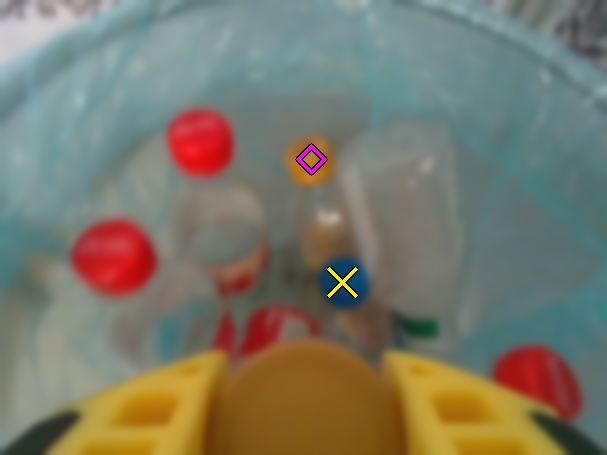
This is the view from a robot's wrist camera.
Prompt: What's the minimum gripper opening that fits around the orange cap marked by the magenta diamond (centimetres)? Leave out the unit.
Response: 2.9

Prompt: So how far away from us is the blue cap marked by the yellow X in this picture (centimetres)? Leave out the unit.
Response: 22.6

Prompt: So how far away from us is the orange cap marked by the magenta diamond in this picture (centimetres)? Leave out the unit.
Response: 23.5

